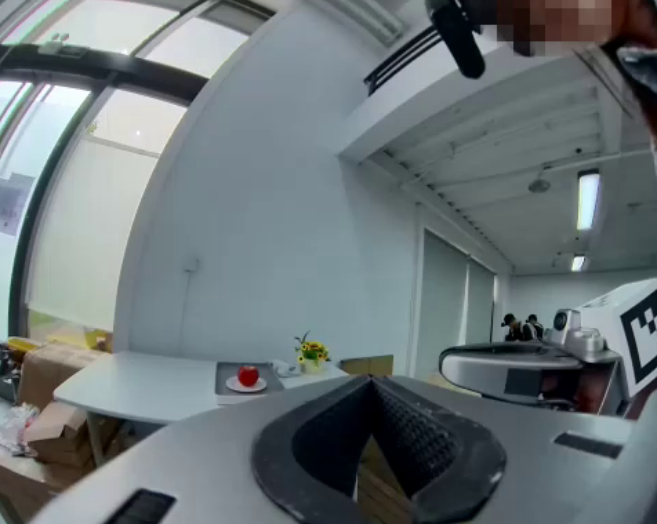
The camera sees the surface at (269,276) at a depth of 4 feet.
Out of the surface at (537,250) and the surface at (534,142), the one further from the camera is the surface at (537,250).
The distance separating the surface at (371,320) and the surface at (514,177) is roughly 7 feet.
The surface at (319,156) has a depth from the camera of 5 feet.
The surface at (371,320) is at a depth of 6 feet.
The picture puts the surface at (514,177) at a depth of 5 feet.
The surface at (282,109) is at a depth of 5 feet.
